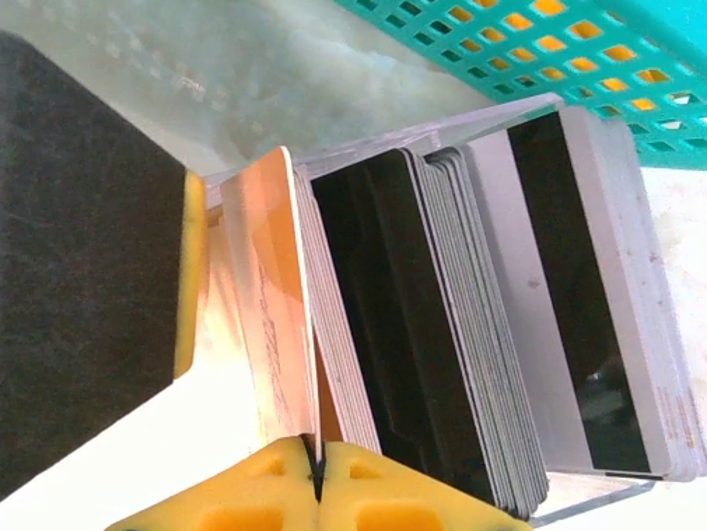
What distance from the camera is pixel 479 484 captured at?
0.122 metres

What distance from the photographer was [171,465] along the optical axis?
0.164 m

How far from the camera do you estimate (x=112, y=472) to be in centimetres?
15.8

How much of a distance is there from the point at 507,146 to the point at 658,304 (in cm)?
5.0

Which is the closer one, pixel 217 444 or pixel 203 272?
pixel 203 272

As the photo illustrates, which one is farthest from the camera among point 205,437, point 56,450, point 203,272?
point 205,437

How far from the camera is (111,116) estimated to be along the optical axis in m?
0.077

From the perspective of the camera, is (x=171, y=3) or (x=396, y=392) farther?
(x=171, y=3)

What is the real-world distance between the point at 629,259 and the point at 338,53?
0.116m

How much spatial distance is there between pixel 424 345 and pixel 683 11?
79 millimetres

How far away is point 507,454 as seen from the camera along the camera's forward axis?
0.413ft

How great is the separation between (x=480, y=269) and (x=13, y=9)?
0.153 metres

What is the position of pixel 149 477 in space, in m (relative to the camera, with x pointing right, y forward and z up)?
(-0.061, 0.161, -0.064)

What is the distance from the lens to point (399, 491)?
2.89 inches

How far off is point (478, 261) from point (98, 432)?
0.284 ft

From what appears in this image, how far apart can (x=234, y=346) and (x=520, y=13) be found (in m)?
0.122

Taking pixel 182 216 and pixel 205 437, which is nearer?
pixel 182 216

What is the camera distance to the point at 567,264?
13.0 centimetres

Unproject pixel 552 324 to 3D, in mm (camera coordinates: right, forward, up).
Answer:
(47, 133, -14)

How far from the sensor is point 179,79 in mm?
171

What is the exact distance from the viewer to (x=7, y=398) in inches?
2.58

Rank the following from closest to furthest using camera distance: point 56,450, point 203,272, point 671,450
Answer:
point 56,450
point 203,272
point 671,450

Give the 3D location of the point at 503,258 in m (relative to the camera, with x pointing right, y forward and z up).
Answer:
(0.036, 0.137, 0.002)
